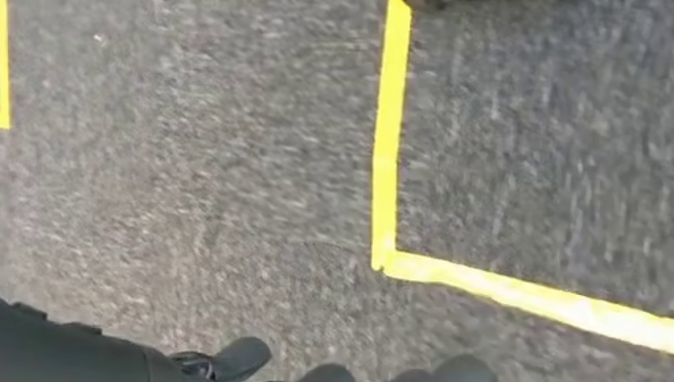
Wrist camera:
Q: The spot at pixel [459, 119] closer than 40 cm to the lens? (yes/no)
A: no
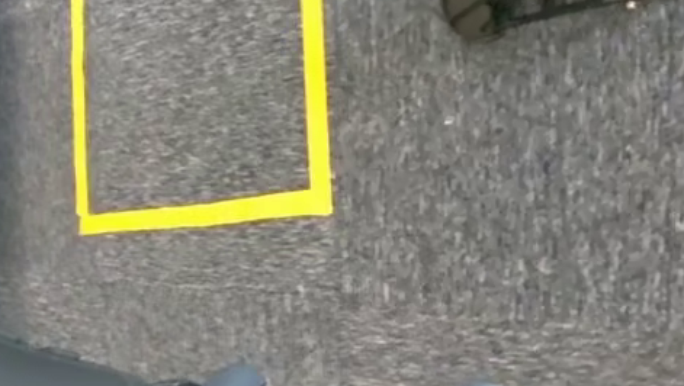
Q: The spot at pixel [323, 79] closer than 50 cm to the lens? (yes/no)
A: no
